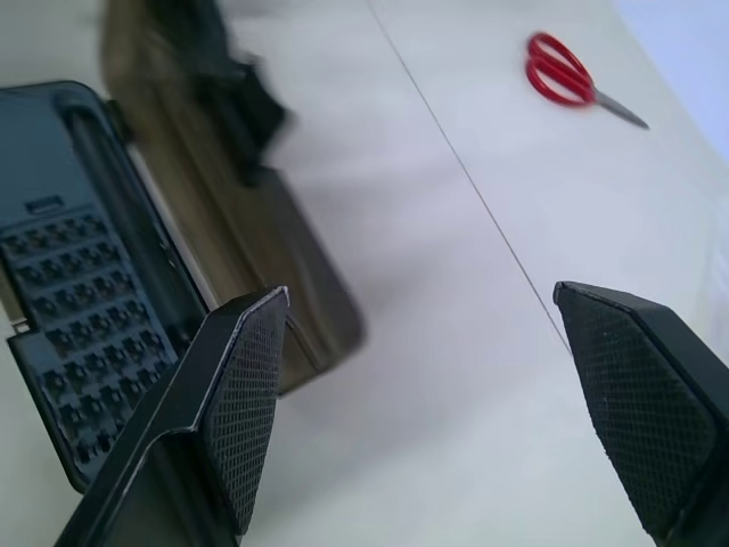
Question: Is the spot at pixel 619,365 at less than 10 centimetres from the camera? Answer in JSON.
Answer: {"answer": true}

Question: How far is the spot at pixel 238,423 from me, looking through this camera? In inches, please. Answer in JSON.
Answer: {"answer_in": 2.7}

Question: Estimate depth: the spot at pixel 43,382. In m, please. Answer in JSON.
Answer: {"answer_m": 0.182}

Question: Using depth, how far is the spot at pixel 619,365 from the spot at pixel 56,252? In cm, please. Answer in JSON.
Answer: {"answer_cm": 22.8}

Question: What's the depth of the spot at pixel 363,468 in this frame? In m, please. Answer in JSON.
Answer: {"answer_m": 0.228}

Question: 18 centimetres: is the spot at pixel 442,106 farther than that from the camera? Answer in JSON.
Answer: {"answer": true}

